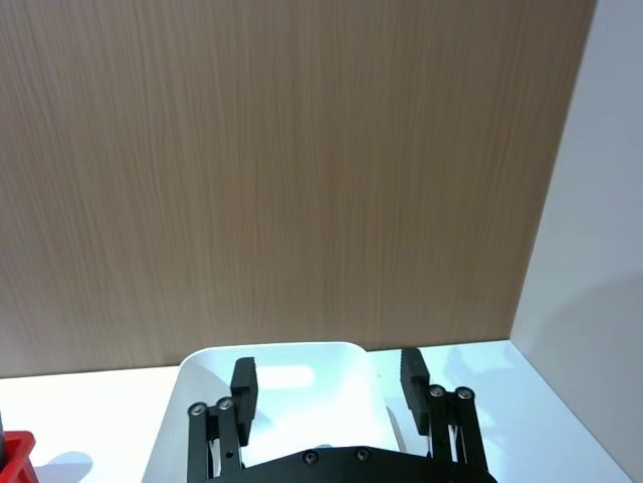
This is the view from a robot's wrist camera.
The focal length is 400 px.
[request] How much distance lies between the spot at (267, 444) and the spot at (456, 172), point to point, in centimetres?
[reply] 38.8 centimeters
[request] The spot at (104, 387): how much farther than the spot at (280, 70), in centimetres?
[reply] 11.2 centimeters
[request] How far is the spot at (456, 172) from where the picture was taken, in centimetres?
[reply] 48.3 centimeters
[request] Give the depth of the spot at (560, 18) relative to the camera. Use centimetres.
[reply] 41.6 centimeters
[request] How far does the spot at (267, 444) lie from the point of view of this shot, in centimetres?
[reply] 44.5 centimeters
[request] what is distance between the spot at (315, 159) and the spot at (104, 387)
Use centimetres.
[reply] 41.0 centimeters
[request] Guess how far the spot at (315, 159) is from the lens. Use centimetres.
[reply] 45.7 centimeters
